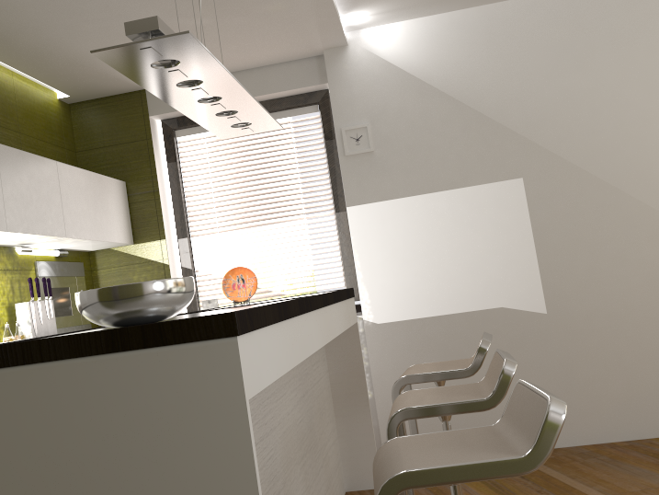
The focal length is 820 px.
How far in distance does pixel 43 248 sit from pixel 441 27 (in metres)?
2.82

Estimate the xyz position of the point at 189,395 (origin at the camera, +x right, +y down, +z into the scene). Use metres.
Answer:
(-0.30, 0.32, 1.76)

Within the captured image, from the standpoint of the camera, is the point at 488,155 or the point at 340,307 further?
the point at 488,155

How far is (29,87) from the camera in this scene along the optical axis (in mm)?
4986

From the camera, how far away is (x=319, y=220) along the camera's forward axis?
18.2 feet

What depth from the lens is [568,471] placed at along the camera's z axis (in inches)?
175

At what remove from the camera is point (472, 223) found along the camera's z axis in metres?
5.12

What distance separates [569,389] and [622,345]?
41 centimetres

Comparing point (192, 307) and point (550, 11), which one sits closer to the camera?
point (550, 11)

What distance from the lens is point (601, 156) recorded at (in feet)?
16.5

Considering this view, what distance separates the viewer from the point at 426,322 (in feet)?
16.8

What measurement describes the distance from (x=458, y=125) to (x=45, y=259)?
2.67 m

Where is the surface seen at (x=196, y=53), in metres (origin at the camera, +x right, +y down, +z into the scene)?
(-0.44, -0.64, 2.69)

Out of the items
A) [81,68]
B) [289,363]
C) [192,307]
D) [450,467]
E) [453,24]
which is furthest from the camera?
[192,307]

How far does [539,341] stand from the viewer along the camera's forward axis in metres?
5.05

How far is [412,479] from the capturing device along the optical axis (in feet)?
5.81

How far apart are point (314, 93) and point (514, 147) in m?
1.37

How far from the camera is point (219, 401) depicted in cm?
175

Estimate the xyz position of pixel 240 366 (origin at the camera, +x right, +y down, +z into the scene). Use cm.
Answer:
(-19, 26, 175)

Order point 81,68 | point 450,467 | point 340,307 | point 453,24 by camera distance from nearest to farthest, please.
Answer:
point 450,467, point 340,307, point 81,68, point 453,24

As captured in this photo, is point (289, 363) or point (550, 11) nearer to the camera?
point (289, 363)

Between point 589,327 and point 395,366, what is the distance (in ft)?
3.89

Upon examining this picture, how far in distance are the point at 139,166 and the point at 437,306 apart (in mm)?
2198
